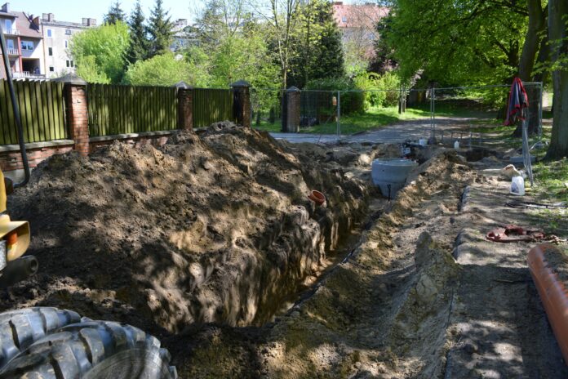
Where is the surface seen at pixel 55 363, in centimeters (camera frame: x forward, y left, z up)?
(264, 115, -87)

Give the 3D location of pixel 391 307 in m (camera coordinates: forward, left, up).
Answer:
(6.55, -1.33, -1.46)

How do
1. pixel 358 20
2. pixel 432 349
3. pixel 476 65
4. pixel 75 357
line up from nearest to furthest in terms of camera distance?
pixel 75 357 < pixel 432 349 < pixel 476 65 < pixel 358 20

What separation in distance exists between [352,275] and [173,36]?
55160 millimetres

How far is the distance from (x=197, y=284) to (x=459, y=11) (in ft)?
74.0

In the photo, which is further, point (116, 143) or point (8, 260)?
point (116, 143)

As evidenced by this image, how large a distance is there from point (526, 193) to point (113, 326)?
34.7ft

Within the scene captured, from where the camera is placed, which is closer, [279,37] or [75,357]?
[75,357]

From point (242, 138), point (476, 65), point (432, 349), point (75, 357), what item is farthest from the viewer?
point (476, 65)

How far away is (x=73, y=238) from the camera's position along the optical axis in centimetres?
579

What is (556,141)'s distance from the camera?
15.2 meters

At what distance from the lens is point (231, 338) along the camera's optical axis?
4.73 metres

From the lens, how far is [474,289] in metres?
6.12

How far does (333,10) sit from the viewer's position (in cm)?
4312

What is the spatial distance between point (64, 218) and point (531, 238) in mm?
6419

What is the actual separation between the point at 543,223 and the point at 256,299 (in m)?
5.20

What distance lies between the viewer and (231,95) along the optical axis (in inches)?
847

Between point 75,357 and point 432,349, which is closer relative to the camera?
point 75,357

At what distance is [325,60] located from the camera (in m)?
39.6

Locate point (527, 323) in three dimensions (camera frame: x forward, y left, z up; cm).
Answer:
(522, -241, -132)

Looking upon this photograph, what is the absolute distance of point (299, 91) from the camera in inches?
1096

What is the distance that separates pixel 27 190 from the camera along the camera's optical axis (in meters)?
6.58

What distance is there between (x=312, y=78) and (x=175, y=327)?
119 ft
